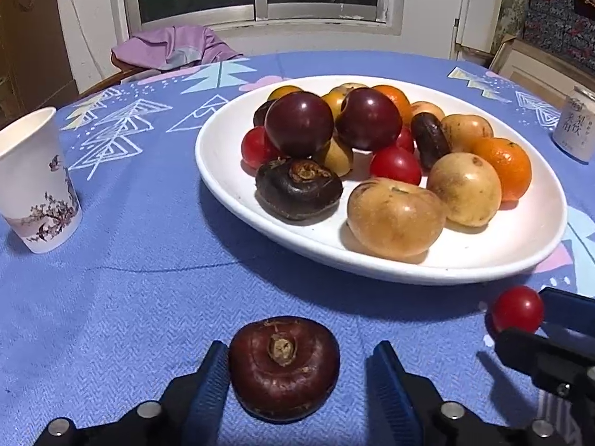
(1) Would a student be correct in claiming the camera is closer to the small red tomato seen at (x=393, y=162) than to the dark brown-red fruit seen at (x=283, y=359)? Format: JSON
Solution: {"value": "no"}
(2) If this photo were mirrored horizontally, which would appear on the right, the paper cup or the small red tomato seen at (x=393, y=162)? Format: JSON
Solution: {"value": "the paper cup"}
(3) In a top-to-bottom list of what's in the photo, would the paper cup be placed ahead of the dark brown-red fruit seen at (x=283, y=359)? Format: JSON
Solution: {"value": "yes"}
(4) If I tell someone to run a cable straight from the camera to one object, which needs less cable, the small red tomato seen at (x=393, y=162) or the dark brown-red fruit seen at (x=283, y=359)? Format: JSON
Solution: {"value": "the dark brown-red fruit"}
